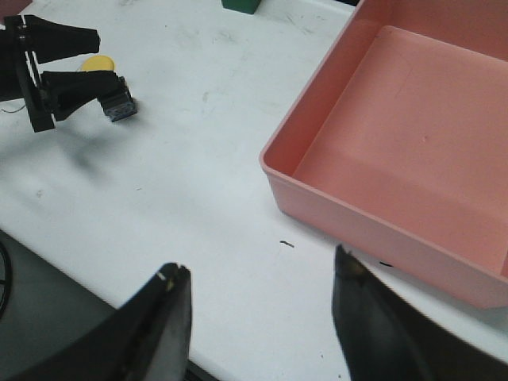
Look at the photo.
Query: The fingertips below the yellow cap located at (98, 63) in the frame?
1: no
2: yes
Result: 2
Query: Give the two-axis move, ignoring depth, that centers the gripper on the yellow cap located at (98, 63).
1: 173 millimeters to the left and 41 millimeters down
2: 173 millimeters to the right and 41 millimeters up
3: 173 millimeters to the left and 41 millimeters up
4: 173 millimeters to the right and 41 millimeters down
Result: 3
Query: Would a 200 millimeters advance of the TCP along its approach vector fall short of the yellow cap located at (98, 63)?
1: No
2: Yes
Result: 2
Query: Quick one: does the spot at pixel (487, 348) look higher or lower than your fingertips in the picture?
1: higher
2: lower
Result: 2
